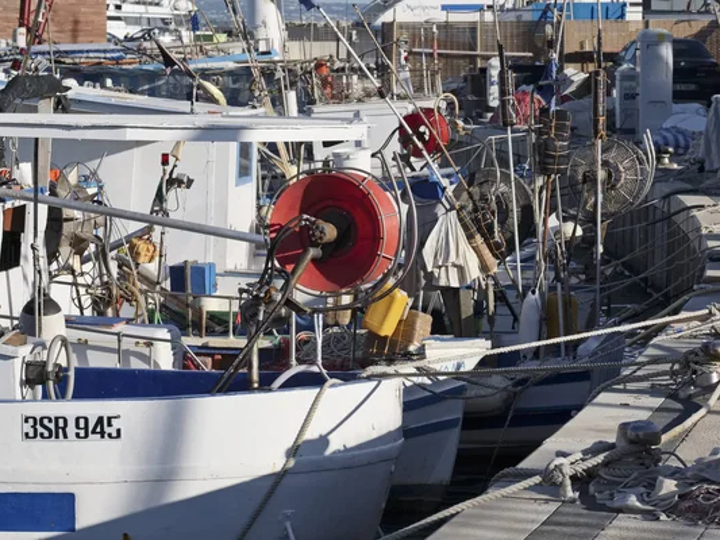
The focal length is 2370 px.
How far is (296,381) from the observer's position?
46.3 ft

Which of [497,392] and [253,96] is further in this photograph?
[253,96]

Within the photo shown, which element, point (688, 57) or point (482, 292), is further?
point (688, 57)

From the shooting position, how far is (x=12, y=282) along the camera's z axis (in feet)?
50.5

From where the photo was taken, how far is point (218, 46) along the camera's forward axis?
4354 centimetres

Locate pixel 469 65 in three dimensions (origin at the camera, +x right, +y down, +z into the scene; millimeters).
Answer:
(3280, -6135, 71086)

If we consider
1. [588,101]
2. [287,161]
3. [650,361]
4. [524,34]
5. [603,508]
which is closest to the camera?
[603,508]

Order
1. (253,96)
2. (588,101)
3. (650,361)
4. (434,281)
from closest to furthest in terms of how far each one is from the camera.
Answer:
(650,361) < (434,281) < (253,96) < (588,101)

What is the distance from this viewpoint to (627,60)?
50.4 meters

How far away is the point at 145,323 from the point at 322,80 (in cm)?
1921

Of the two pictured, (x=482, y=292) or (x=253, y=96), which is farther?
(x=253, y=96)

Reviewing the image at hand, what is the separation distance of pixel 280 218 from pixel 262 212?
32.5 ft

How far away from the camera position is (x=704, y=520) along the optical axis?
1014 centimetres

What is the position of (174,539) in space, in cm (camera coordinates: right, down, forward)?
(-100, 145, 1280)

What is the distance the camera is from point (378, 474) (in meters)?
13.4

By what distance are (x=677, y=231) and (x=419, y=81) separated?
2164 cm

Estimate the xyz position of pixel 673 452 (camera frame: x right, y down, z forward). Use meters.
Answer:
(1.52, 0.89, 11.49)

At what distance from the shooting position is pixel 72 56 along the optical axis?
113 feet

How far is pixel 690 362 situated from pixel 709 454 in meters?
2.37

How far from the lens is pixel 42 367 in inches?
525

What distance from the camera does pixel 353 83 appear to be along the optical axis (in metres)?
35.1

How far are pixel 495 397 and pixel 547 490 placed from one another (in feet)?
21.8

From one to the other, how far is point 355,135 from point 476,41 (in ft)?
199
